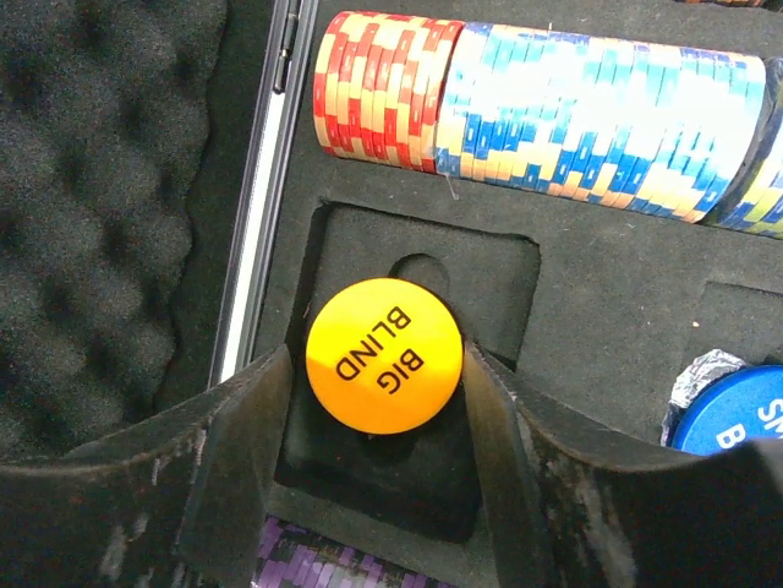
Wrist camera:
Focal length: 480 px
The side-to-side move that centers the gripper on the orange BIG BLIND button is 0.3 centimetres right.
